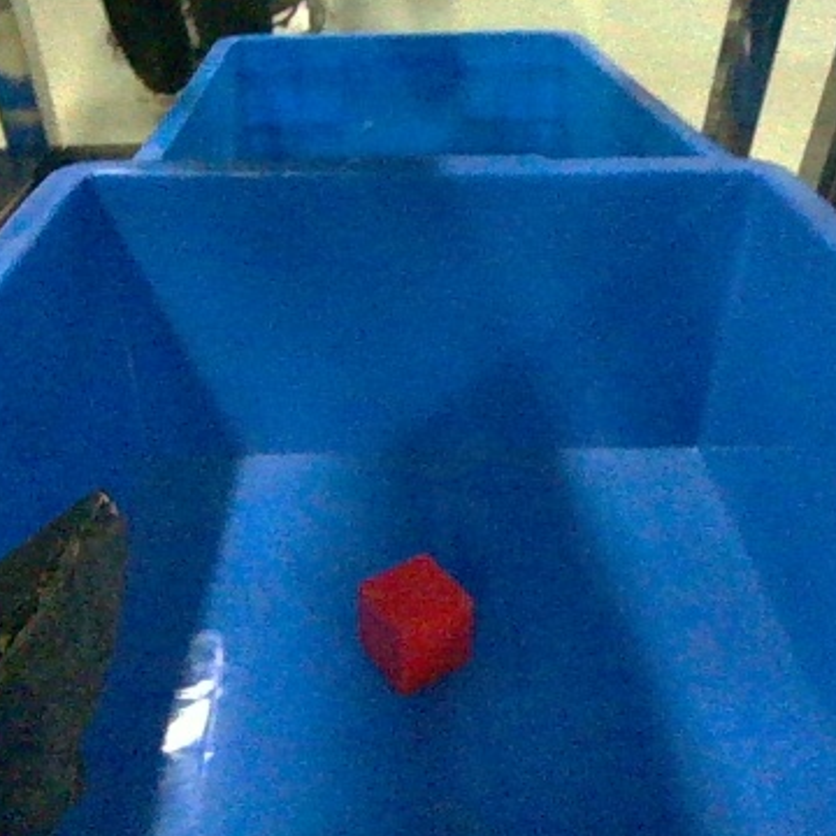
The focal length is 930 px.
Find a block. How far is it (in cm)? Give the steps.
Position in the image: (416, 621)
Opposite edges: (385, 572), (448, 672)
Span in pixels = sqrt((448 - 385)**2 + (672 - 572)**2) = 118 px
Actual span ~ 4.9 cm
Distance = focal length * actual span / span in pixels = 930 * 4.9 / 118 = 38.6 cm
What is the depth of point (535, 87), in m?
0.869
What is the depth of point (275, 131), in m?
0.856
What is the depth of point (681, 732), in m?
0.375
